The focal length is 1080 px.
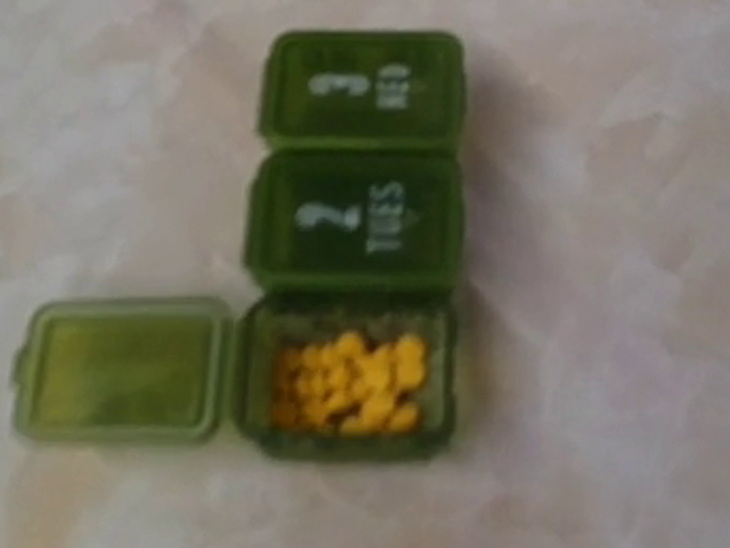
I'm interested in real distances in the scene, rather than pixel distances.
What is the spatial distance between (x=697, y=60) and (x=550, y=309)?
0.244 feet

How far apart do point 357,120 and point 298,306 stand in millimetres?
40

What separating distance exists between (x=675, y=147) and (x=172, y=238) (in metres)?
0.113

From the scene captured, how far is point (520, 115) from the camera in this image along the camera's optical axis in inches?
9.53

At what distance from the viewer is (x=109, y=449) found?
21.5 cm

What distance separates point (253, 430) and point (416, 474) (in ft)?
0.113

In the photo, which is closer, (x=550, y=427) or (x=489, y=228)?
(x=550, y=427)

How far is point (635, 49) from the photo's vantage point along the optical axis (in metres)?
0.248

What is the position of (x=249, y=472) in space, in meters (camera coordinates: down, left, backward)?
(0.039, 0.023, -0.210)

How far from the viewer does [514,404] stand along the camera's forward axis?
0.695 ft

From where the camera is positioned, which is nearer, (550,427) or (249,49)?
(550,427)

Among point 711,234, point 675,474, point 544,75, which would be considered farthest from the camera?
point 544,75

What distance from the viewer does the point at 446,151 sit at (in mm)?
212

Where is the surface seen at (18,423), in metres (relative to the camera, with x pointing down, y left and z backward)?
(0.028, 0.066, -0.200)

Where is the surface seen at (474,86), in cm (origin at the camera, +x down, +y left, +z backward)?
(-4.3, -2.5, -24.7)

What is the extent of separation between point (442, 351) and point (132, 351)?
0.193 feet

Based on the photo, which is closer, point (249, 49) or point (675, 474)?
point (675, 474)

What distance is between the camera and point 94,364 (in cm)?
20.4

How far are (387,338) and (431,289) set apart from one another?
0.057 ft

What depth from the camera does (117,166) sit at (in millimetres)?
245

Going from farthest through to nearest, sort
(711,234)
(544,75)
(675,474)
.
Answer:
1. (544,75)
2. (711,234)
3. (675,474)

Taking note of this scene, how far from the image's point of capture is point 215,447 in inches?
8.40

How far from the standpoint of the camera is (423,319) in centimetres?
20.3
